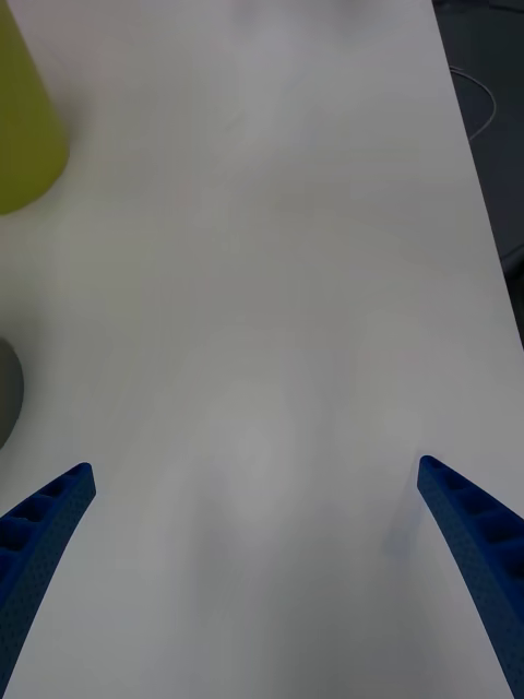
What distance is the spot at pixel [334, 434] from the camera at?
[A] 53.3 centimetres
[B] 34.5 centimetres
[B]
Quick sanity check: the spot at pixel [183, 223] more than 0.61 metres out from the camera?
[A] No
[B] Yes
[A]
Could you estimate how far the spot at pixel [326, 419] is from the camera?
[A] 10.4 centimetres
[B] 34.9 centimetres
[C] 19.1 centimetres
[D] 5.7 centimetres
[B]
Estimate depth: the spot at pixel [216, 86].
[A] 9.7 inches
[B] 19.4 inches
[B]
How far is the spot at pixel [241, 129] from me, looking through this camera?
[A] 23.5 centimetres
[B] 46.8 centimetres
[B]
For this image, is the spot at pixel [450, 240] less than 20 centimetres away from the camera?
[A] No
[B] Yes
[A]
